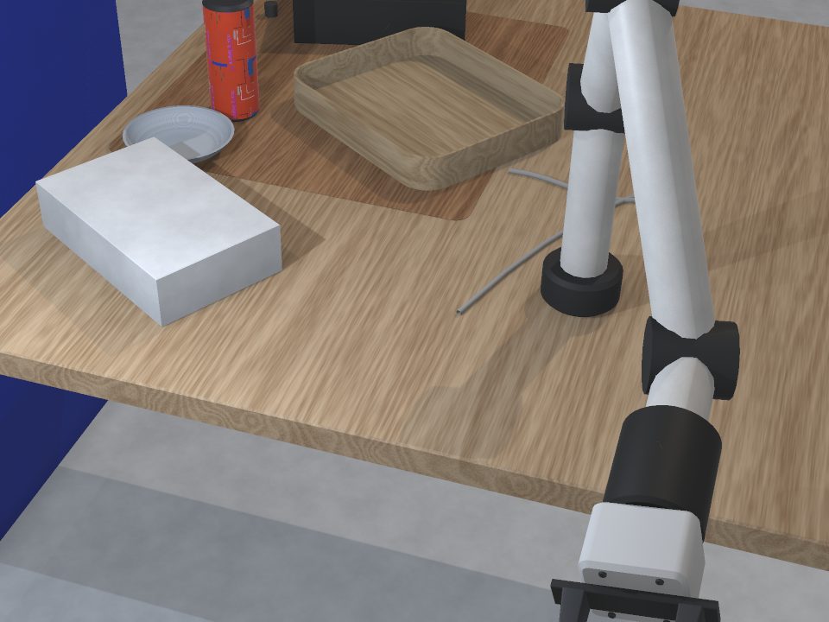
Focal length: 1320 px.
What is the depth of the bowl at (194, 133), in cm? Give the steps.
Actual span ≈ 10.6 cm
Edges: (134, 118), (228, 142)
Span in the image = √((228 - 134)² + (142 - 118)²) = 97 px
Depth = focal length · actual span / span in the image = 1320 · 10.6 / 97 = 144.2 cm
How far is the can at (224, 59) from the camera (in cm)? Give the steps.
Actual span ≈ 5.2 cm
Edges: (207, 61), (256, 58)
Span in the image = √((256 - 207)² + (61 - 58)²) = 49 px
Depth = focal length · actual span / span in the image = 1320 · 5.2 / 49 = 140.1 cm
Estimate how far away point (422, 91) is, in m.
1.486
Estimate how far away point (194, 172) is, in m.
1.247
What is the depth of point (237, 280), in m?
1.178
